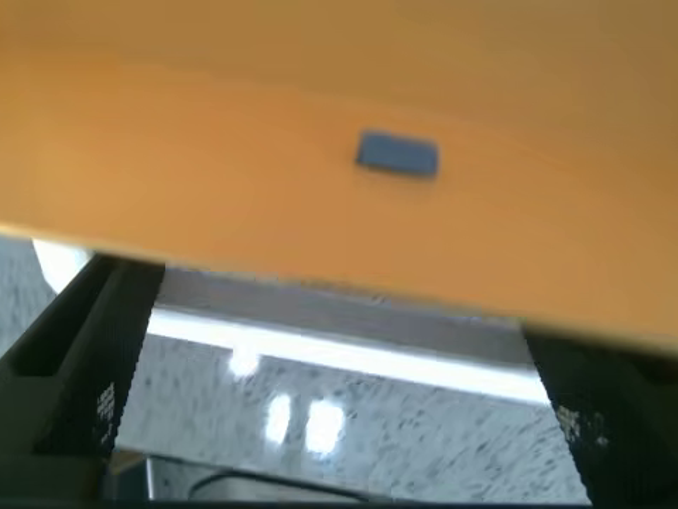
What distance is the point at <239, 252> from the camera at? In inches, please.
2.5 inches
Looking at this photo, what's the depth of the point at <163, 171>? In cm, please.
7.4 centimetres
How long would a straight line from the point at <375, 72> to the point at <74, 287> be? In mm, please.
81 millimetres
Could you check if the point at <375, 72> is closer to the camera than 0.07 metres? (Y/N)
N
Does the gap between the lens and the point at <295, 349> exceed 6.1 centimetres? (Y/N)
Y
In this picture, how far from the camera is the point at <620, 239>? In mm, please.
85 millimetres
